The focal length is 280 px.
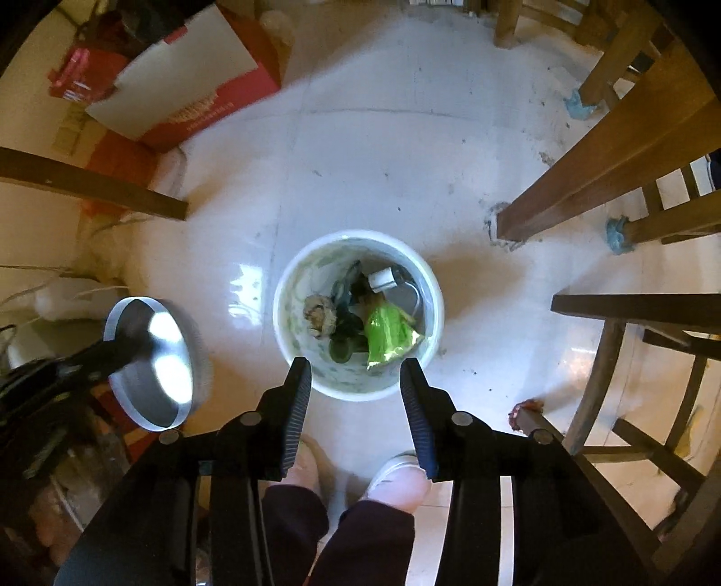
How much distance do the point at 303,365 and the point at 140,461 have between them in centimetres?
7.7

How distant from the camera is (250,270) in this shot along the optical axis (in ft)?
1.64

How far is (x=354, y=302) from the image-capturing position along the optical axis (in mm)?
377

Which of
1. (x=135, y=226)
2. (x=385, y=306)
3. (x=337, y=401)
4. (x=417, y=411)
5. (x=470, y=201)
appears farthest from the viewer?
(x=135, y=226)

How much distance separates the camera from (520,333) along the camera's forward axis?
1.355 feet

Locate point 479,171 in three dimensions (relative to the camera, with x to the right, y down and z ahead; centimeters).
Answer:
(22.3, -22.3, 41.7)

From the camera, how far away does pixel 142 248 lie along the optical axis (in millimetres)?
565

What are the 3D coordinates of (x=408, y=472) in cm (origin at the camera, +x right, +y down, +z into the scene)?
(10.5, 32.6, 43.9)

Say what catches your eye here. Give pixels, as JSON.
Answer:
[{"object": "metal bowl", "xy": [152, 360]}]

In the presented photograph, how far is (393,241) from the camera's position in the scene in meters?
0.28

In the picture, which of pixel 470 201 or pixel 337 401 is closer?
pixel 470 201

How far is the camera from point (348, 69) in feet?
1.49

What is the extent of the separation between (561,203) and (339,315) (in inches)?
11.68

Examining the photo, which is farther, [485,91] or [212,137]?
[212,137]

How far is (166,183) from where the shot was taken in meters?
0.55

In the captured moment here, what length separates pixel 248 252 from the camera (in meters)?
0.50

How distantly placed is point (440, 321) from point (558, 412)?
1.302ft

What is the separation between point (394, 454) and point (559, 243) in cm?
49.6
